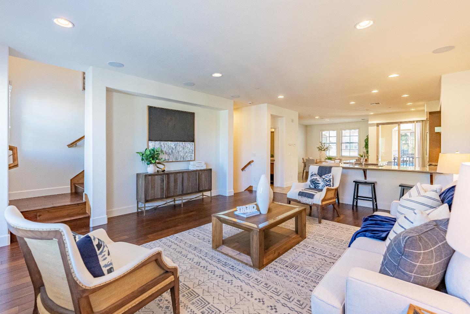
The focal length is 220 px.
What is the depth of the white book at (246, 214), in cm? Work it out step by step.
Endpoints: (234, 213), (259, 213)
Real span ≈ 31.5 cm
Span in the image = 259 - 234 = 25 px
Distance = focal length × real span / span in the image = 220 × 31.5 / 25 = 277.2 cm
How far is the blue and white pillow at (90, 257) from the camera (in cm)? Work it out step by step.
Endpoints: (71, 232), (113, 271)
Real span ≈ 29.8 cm
Span in the image = √((113 - 71)² + (271 - 232)²) = 57 px
Distance = focal length × real span / span in the image = 220 × 29.8 / 57 = 115.0 cm
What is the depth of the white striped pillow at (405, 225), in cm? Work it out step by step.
Endpoints: (385, 241), (428, 215)
Real span ≈ 36.2 cm
Span in the image = √((428 - 385)² + (241 - 215)²) = 50 px
Distance = focal length × real span / span in the image = 220 × 36.2 / 50 = 159.3 cm
